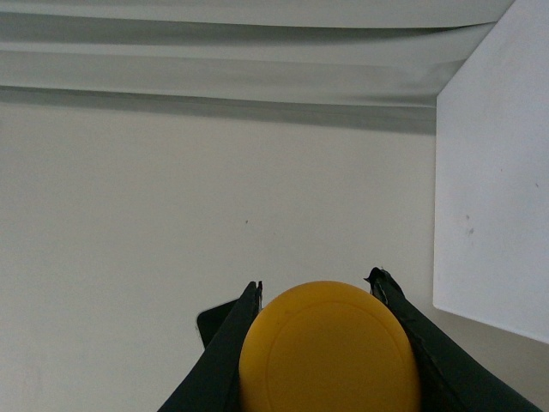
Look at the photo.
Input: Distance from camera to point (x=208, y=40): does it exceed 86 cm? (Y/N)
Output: N
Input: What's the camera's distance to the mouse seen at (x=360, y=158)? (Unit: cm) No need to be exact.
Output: mouse not found
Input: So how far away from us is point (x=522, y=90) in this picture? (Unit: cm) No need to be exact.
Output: 47 cm
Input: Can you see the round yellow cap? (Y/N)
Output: Y
